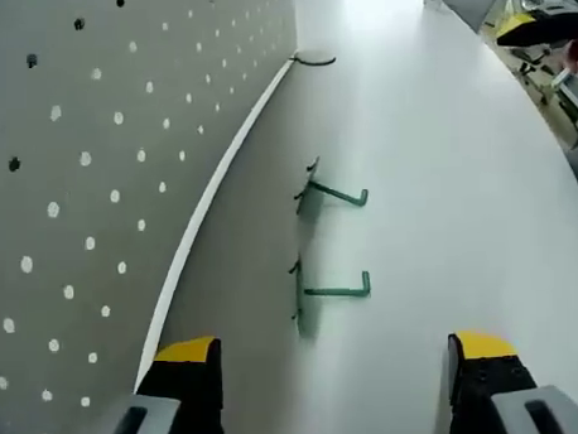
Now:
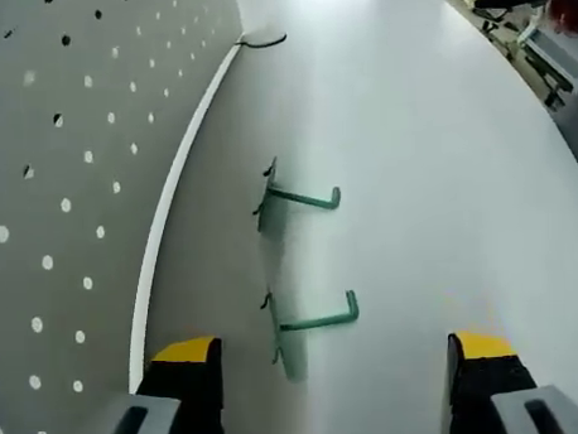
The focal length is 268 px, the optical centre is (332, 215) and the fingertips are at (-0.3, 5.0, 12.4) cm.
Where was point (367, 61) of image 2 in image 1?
[407, 89]
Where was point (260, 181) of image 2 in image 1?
[303, 174]
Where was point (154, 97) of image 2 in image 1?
[205, 110]
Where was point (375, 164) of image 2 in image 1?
[402, 175]
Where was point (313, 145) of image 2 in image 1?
[351, 153]
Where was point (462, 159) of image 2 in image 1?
[478, 182]
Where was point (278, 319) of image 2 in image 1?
[301, 284]
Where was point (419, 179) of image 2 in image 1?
[438, 192]
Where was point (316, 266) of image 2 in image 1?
[340, 248]
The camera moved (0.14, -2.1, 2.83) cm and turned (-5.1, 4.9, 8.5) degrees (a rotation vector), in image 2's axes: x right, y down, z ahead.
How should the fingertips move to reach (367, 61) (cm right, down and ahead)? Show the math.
Same point in image 1: (407, 89)
Lens distortion: too large to triangulate
Estimated depth ≈ 23.6 cm
Right of the camera ≈ 3.5 cm
Down from the camera ≈ -15.5 cm
Offset = (right, down, depth) − fingertips = (3.5, -15.5, 23.6) − (-0.3, 5.0, 12.4) = (3.8, -20.5, 11.2) cm
Between the fingers? no
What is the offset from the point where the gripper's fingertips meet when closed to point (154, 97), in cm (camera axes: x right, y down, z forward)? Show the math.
Same point in image 1: (205, 110)
Lens distortion: too large to triangulate
Estimated depth ≈ 13.0 cm
Right of the camera ≈ -11.3 cm
Down from the camera ≈ -7.5 cm
Offset = (right, down, depth) − fingertips = (-11.3, -7.5, 13.0) − (-0.3, 5.0, 12.4) = (-11.0, -12.5, 0.6) cm
Between the fingers? no
